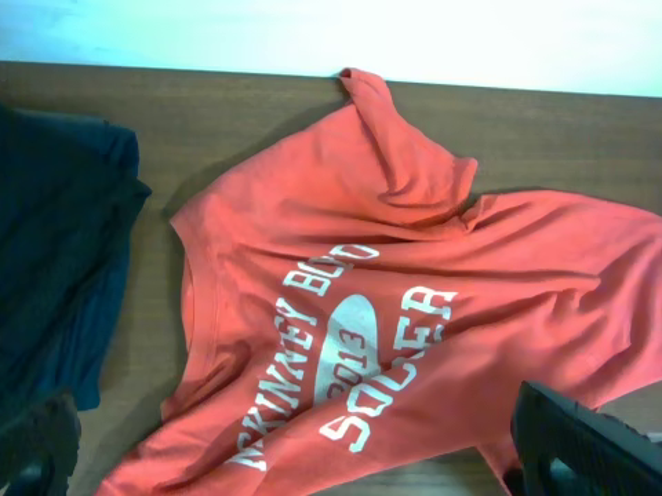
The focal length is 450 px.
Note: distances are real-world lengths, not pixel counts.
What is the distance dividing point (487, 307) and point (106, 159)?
38.5 cm

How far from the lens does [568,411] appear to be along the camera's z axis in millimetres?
81

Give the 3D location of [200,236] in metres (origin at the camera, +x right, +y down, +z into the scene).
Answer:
(-0.121, -0.011, 0.408)

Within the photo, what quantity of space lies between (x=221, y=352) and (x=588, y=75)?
502 mm

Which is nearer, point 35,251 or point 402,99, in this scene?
point 35,251

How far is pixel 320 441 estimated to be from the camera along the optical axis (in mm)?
385

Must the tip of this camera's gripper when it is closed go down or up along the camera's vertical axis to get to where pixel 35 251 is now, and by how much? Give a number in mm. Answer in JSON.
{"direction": "up", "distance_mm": 31}

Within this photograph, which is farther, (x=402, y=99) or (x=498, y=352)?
(x=402, y=99)

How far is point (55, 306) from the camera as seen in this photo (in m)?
0.337

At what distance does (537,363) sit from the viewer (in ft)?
1.505

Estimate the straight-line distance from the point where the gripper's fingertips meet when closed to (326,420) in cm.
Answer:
31.6

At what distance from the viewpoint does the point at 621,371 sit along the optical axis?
1.534 ft

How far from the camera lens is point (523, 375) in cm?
45.3

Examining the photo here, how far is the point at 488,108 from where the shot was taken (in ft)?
1.734

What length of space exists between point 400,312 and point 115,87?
1.193 feet

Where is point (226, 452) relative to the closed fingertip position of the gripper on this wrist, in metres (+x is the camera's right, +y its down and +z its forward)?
(-0.080, 0.139, 0.276)

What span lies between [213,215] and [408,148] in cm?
21.6

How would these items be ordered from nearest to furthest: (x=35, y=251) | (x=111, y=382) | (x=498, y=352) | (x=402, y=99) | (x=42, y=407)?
(x=42, y=407)
(x=35, y=251)
(x=111, y=382)
(x=498, y=352)
(x=402, y=99)

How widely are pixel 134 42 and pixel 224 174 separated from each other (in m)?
0.149

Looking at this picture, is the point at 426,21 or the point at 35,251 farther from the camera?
the point at 426,21

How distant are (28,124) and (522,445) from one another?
15.58 inches

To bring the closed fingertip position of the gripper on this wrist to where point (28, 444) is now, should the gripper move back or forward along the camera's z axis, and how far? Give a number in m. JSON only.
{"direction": "back", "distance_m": 0.020}

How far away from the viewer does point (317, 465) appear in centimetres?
38.2

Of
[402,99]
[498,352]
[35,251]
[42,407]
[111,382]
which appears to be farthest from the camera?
[402,99]

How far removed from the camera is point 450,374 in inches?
16.85

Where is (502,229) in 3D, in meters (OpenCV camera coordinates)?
(0.181, -0.020, 0.486)

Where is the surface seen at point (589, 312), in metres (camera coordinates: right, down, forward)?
(0.269, 0.067, 0.484)
